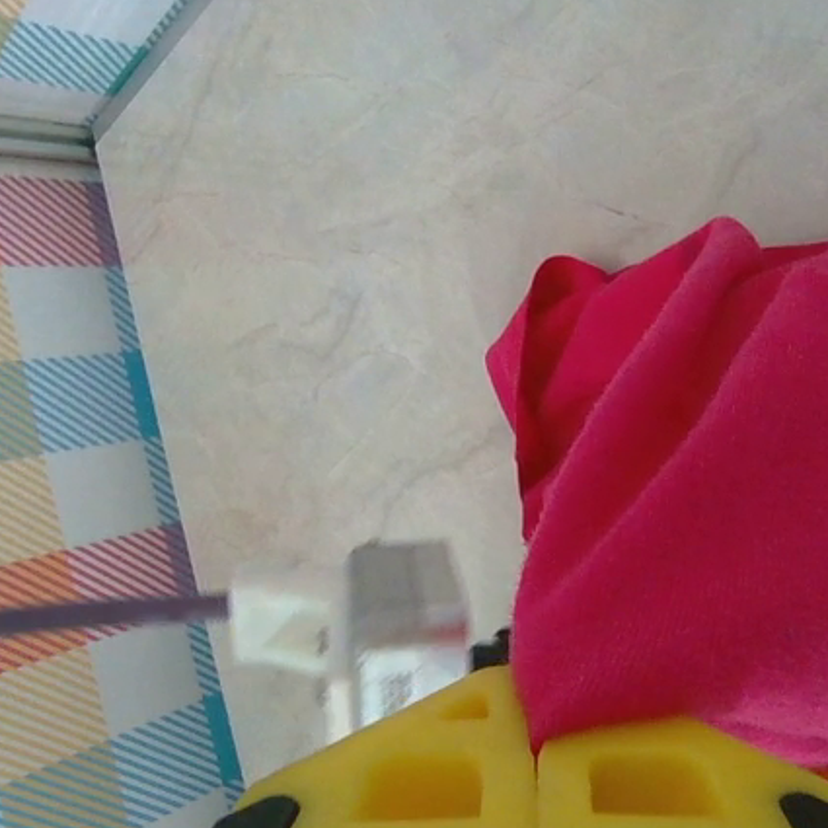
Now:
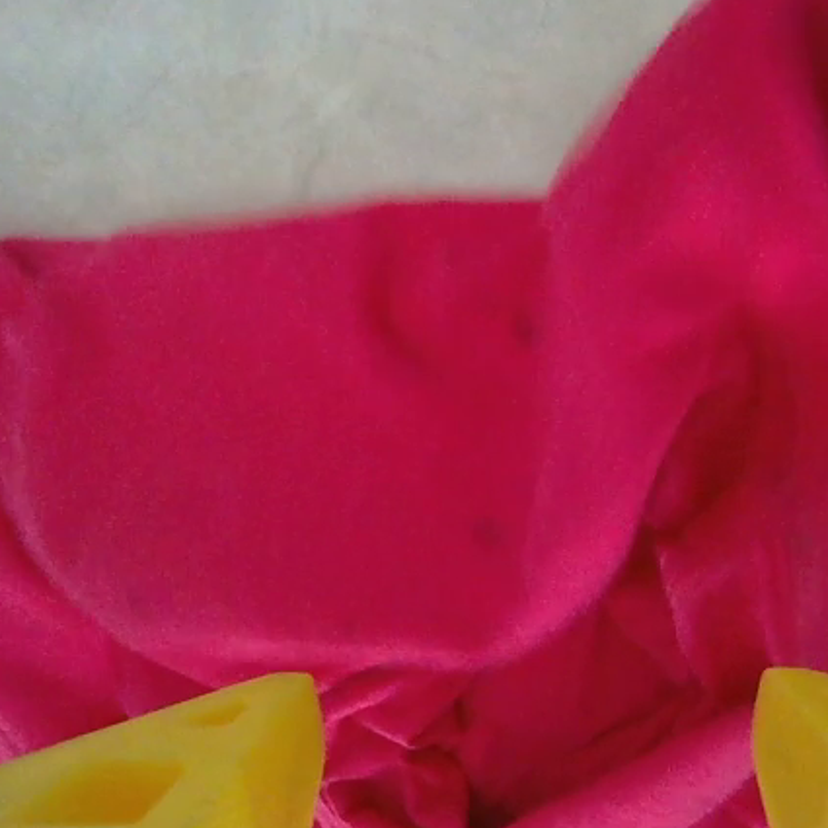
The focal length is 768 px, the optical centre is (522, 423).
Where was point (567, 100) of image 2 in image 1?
out of view
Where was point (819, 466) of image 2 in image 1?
out of view
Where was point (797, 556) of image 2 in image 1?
out of view
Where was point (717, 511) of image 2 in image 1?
out of view
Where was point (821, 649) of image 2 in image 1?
out of view
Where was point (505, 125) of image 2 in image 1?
out of view
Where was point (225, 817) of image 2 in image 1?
on the gripper
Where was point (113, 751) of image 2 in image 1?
on the gripper
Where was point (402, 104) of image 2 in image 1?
out of view
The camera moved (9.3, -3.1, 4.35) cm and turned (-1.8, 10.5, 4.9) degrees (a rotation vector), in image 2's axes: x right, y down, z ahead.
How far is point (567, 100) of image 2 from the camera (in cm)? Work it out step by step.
Match in image 1: out of view, so can't triangulate
Depth by eye: about 21.0 cm
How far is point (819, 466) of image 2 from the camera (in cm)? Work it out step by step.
Match in image 1: out of view, so can't triangulate
Depth by eye: about 17.5 cm
